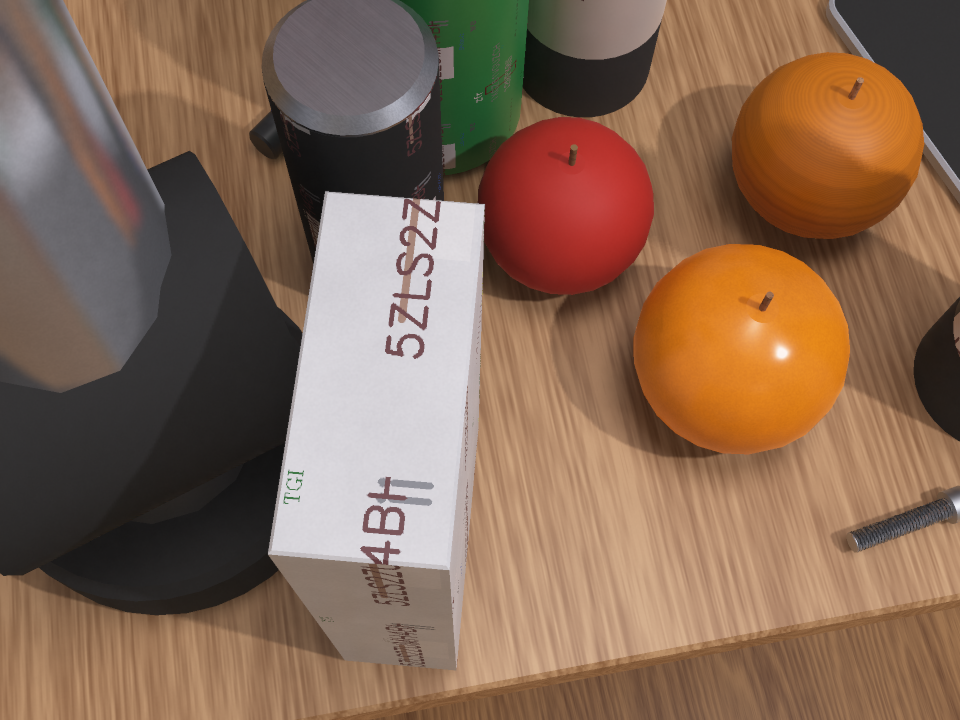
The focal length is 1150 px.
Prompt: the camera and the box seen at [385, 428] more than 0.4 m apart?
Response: No.

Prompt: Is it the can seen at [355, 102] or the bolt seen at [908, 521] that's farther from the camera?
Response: The bolt.

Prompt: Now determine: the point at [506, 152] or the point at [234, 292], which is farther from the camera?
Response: The point at [506, 152].

